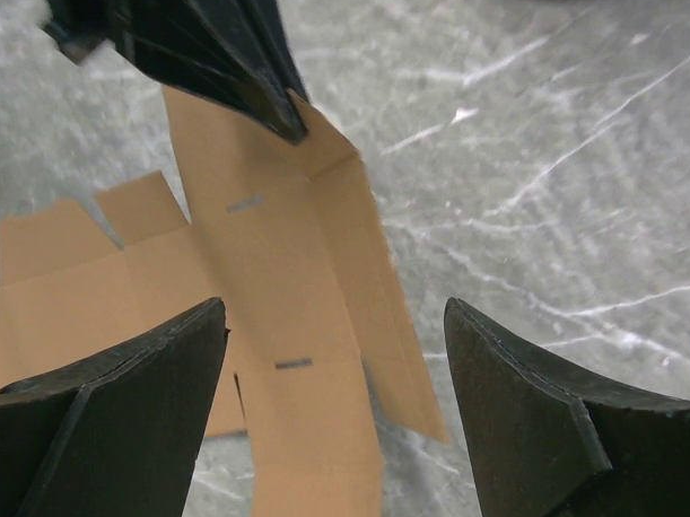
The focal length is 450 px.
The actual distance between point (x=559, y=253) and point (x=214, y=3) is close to thirteen inches.
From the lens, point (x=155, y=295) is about fourteen inches away.
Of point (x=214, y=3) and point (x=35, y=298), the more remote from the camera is point (x=35, y=298).
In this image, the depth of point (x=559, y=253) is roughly fourteen inches.
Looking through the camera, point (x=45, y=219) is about fifteen inches away.
